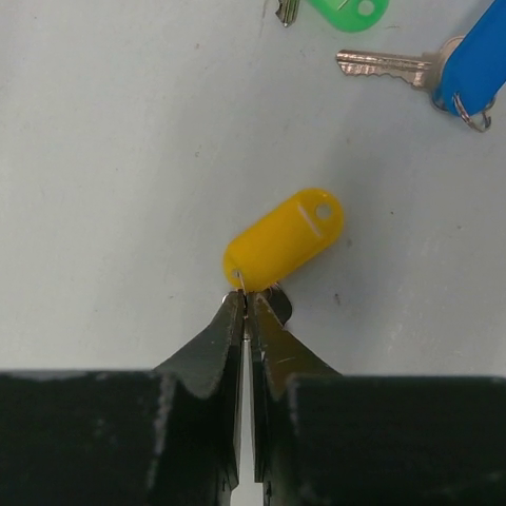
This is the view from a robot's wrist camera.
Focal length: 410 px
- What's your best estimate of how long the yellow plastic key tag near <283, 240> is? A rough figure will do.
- I make the yellow plastic key tag near <283, 240> about 5 cm.
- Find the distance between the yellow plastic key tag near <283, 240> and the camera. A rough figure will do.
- It's roughly 15 cm from the lens.
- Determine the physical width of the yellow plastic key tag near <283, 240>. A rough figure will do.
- 2 cm or so.
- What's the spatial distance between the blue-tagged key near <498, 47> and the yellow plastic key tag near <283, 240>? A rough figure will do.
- I get 9 cm.
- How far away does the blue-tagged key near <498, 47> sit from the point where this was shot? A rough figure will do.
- 12 cm, roughly.
